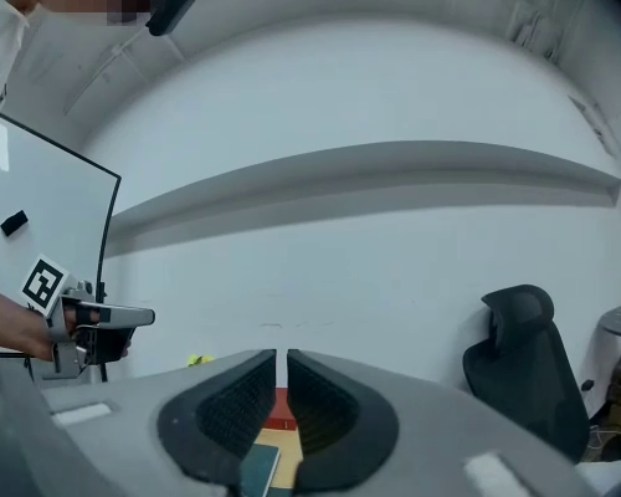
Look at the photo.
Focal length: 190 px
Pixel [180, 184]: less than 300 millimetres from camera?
nope
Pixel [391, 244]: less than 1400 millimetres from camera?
yep
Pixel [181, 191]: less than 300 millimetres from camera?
nope
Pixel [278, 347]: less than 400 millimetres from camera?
nope
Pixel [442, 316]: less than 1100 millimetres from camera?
yep
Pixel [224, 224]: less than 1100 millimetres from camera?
yep
